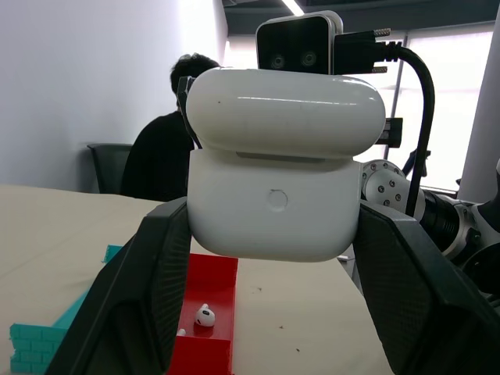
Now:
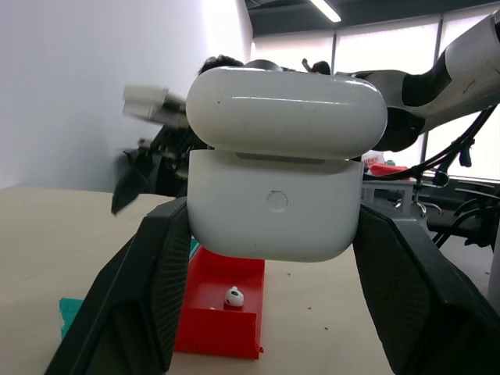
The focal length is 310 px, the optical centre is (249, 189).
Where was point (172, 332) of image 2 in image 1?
on the gripper
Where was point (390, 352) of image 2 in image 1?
on the gripper
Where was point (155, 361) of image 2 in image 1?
on the gripper
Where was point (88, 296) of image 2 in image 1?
on the gripper
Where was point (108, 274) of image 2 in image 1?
on the gripper
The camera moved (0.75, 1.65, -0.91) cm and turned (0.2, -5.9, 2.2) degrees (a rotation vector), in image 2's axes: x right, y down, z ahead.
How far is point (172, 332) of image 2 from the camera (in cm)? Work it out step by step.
Match in image 1: it moves with the camera, so can't triangulate
Depth ~ 7.3 cm
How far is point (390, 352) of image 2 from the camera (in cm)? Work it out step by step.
Match in image 1: it moves with the camera, so can't triangulate
Depth ~ 7.2 cm
